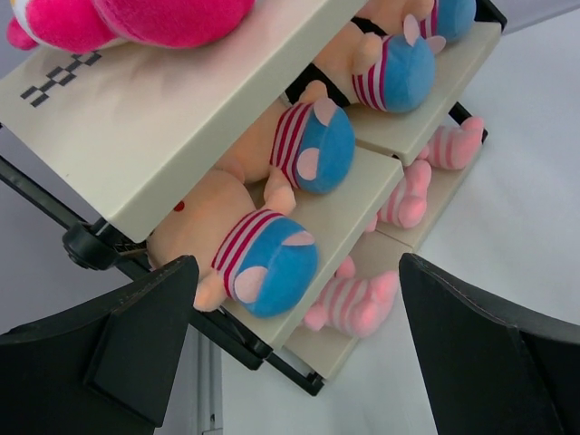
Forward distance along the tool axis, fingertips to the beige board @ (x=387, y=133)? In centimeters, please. 24.6 cm
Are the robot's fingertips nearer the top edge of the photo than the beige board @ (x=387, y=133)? no
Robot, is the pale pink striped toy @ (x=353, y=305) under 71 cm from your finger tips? yes
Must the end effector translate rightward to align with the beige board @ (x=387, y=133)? yes
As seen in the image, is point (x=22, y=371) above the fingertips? no
